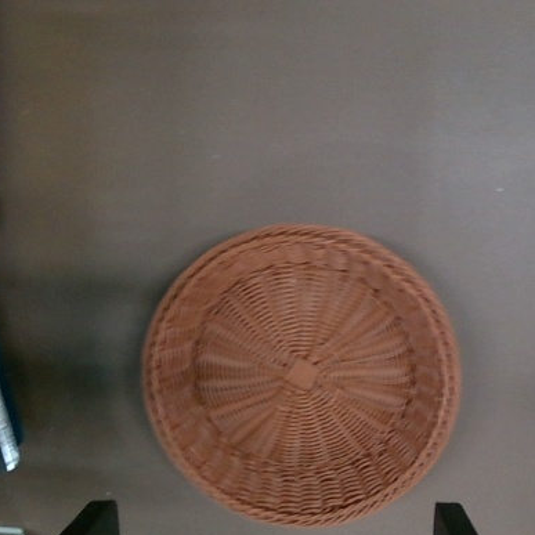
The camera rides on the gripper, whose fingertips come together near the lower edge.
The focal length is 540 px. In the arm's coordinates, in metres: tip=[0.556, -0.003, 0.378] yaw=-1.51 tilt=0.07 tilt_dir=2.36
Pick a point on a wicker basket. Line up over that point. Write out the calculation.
Wicker basket: at (303, 373)
Spot straight below the gripper: (324, 313)
Gap right in the picture ≈ -0.021 m
Gap up in the picture ≈ -0.062 m
Picture right, in the arm's axes = (cos(yaw), sin(yaw)) = (cos(-1.51), sin(-1.51)) = (0.061, -0.998)
Picture up, in the arm's axes = (-sin(yaw), cos(yaw)) = (0.998, 0.061)
Move = gap right × picture right + gap up × picture up = -0.021 × (0.061, -0.998) + (-0.062) × (0.998, 0.061) = (-0.063, 0.017) m
Goal = tip + move = (0.556, -0.003) + (-0.063, 0.017) = (0.493, 0.014) m
Distance to move = √((-0.063)² + 0.017²) = 0.065 m
Already lined up (within 0.02 m)? 0.065 ≥ 0.02, so no
